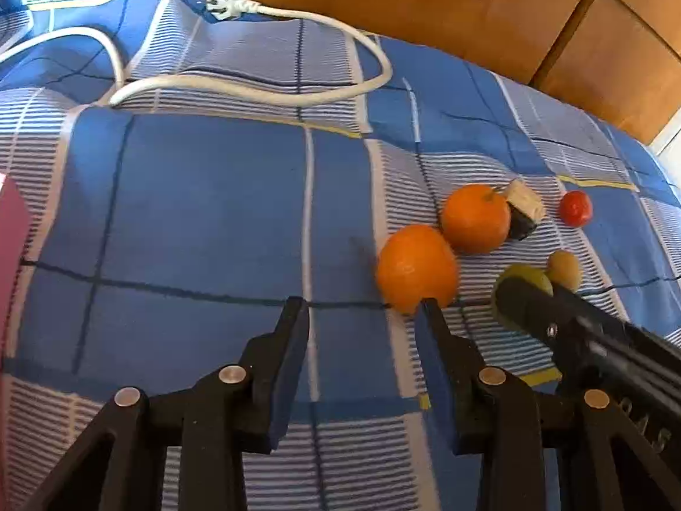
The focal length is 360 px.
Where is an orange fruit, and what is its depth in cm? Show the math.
Pixel: (416, 265)
Edge pixels: (376, 277), (456, 259)
Size in pixels = √((456 − 376)² + (277 − 259)²) = 82 px
Physical size ≈ 3.5 cm
Distance = focal length × physical size ÷ size in pixels = 360 × 3.5 ÷ 82 = 15.4 cm
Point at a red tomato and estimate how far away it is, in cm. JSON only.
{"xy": [574, 210], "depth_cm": 22.7}
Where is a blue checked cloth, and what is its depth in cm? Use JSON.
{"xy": [180, 213], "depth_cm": 14.4}
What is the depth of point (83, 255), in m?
0.119
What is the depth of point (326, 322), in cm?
14.4
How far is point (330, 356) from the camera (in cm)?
13.6
